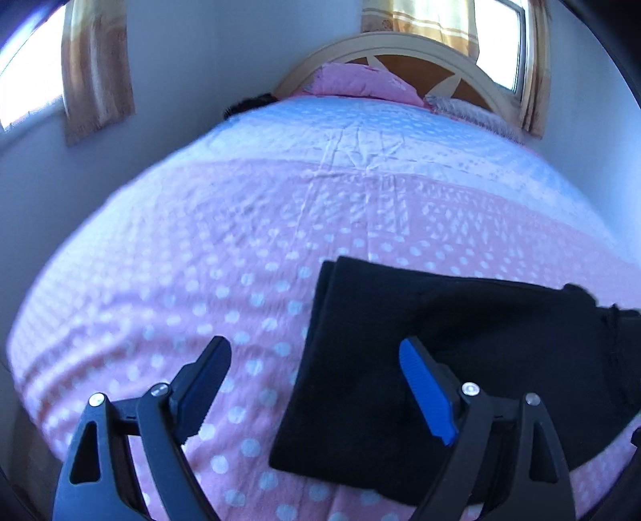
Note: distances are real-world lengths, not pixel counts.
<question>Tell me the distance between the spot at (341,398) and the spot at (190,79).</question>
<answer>That's roughly 183.1 cm.</answer>
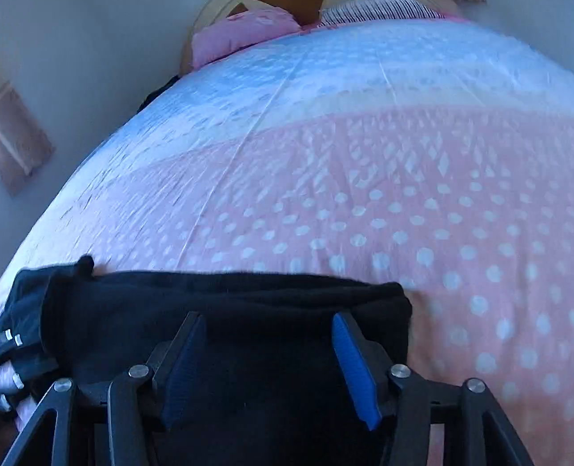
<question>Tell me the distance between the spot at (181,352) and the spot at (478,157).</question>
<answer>That's roughly 22.9 cm.</answer>
